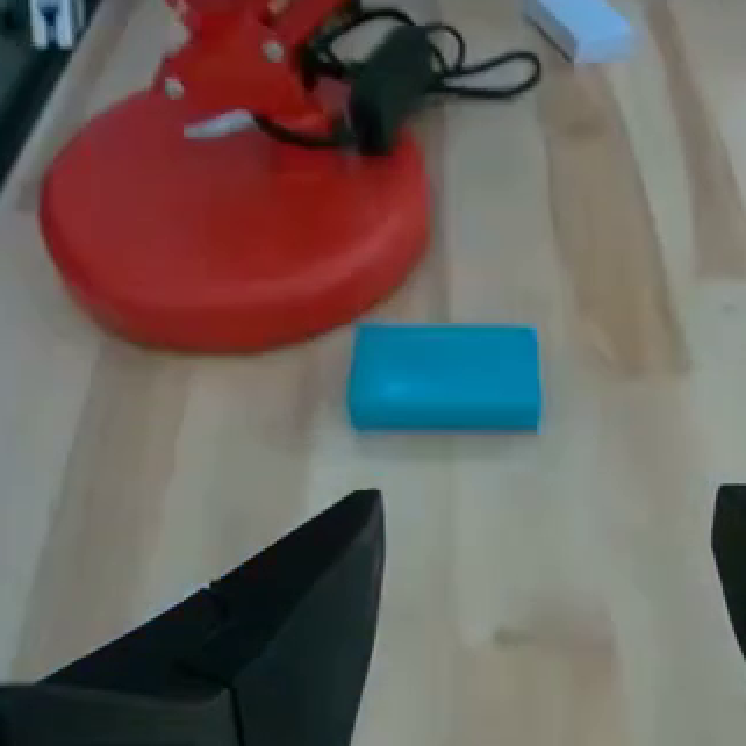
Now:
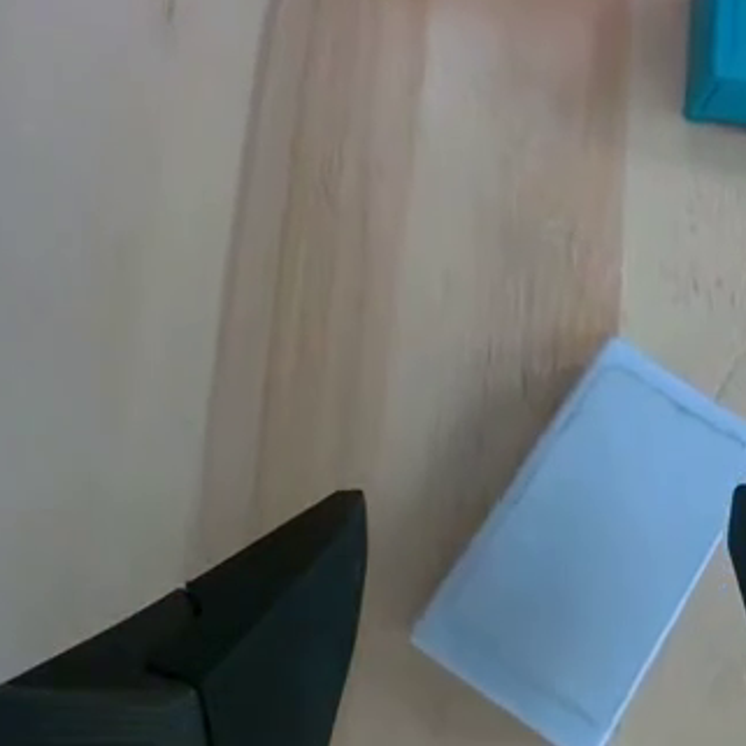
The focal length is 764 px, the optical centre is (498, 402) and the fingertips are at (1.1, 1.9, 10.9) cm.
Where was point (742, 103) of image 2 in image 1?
[382, 414]
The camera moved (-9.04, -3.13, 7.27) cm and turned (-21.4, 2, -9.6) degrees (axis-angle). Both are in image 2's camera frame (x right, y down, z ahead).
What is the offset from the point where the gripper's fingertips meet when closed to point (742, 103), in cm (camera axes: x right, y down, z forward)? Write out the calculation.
Same point in image 1: (382, 414)
Lens distortion: small
Corrected for the turn = (382, 414) rotated by (21.4, -2, 9.6) degrees = (370, 92)
Disparity in x = 370 − 742 = -372 px
Pixels from centre = 370 − 498 = -128 px
Depth = (focal length × move right − pixels from centre × move ahead) / disparity = (764 × (-9.04) − (-128) × 7.27) / (-372) = (-6906.56 − (-930.56)) / (-372) = -5976 / (-372) = 16.1 cm
Right of the camera = (x − centre x) × depth / focal length = (742 − 498) × 16.1 / 764 = 5.1 cm
Down from the camera = (y − centre y) × depth / focal length = (103 − 402) × 16.1 / 764 = -6.3 cm
From the fingertips = (right, down, depth) − fingertips = (5.1, -6.3, 16.1) − (1.1, 1.9, 10.9) = (4.0, -8.2, 5.2) cm
Between the fingers? no
